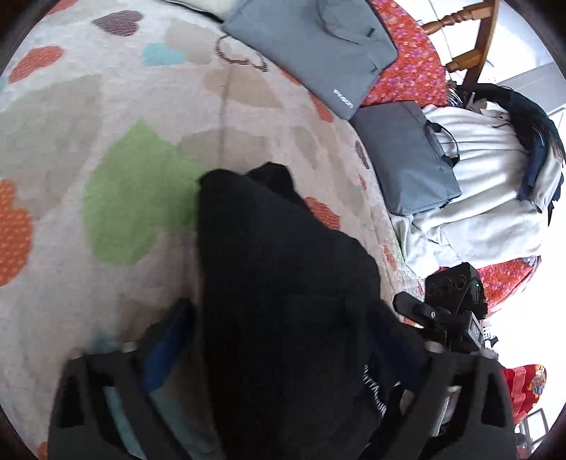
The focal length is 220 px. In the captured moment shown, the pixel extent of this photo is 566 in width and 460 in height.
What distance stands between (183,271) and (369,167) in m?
0.531

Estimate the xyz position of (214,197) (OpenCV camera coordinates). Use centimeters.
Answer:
(-3.8, -2.3, 11.8)

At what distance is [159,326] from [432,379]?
0.108m

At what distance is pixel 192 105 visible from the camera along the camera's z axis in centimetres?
15.2

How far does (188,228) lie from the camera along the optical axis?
12.1cm

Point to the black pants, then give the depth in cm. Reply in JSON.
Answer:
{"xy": [283, 283], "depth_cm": 10.3}

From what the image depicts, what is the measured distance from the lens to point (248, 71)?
23.5cm

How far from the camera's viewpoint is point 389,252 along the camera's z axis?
42.8 cm

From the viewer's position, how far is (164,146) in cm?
12.4

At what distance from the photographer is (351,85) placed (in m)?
0.406

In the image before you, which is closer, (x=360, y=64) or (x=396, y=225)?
(x=360, y=64)

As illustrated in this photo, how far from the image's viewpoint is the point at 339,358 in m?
0.089

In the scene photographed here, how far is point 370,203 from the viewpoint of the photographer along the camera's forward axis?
43.7 cm

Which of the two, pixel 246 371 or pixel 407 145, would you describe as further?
pixel 407 145

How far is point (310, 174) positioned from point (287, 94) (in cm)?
15.9

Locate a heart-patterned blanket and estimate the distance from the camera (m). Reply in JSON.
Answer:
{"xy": [106, 142], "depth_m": 0.093}

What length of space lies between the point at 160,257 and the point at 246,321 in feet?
0.186

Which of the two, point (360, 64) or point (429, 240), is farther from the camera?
point (429, 240)

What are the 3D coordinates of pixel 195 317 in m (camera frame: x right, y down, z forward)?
(-0.047, 0.043, 0.106)
